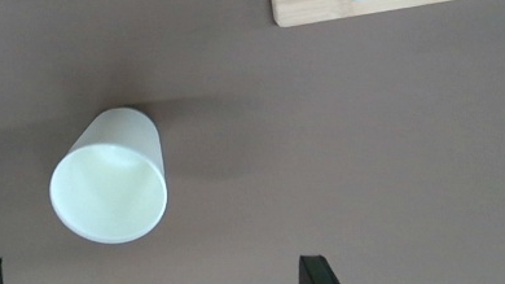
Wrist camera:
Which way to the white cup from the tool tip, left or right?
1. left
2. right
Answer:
1
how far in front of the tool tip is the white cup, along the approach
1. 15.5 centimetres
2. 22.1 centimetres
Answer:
2
